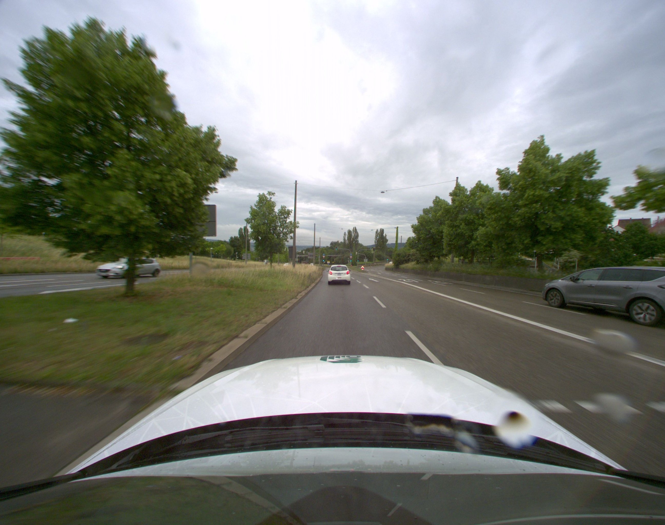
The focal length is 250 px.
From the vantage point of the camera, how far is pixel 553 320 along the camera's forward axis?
275 inches

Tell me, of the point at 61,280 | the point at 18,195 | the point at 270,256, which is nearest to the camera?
the point at 18,195

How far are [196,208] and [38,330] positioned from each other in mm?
4932

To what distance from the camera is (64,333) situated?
436 cm

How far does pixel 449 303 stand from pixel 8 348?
36.0ft

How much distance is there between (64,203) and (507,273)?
23.9 metres

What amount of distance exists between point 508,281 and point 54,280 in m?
28.7

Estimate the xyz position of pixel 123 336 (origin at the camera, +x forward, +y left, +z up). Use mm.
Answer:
(4421, 3801, -1323)

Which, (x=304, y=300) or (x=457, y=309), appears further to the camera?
(x=304, y=300)

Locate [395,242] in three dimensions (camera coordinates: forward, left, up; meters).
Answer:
(67.41, -15.89, 4.95)

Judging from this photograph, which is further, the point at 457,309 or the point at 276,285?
the point at 276,285

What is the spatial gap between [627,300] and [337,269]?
13.4 metres

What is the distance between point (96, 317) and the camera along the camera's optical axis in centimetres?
557

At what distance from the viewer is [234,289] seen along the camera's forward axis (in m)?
11.7

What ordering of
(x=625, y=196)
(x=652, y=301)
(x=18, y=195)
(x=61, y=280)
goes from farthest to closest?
(x=61, y=280)
(x=625, y=196)
(x=652, y=301)
(x=18, y=195)

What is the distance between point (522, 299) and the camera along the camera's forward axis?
1188 cm

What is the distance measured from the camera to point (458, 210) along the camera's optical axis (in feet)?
82.8

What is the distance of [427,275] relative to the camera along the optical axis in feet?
116

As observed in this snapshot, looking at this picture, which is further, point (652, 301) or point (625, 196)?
point (625, 196)

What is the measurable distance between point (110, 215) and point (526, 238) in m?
20.4

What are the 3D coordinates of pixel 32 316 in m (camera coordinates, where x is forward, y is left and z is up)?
(5.21, 6.38, -1.15)

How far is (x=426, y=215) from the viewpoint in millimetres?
34696

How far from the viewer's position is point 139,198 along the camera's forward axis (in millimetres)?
6912
